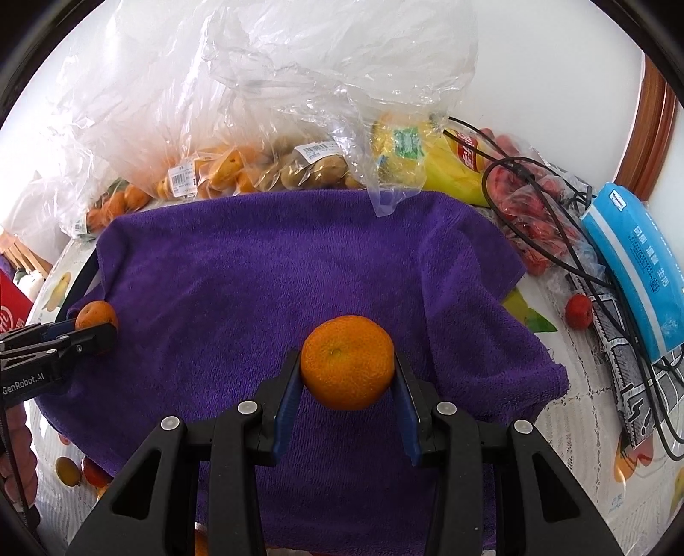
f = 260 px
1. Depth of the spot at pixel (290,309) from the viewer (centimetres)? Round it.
About 16 cm.
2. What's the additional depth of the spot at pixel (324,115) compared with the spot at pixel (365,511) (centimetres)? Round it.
About 6 cm.
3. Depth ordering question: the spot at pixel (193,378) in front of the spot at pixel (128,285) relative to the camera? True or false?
True.
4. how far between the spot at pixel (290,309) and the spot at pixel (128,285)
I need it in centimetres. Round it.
About 17 cm.
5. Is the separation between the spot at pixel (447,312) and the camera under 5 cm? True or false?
False.
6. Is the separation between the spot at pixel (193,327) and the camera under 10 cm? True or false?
False.
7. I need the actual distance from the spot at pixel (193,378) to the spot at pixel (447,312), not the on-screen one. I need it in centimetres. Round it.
About 15 cm.
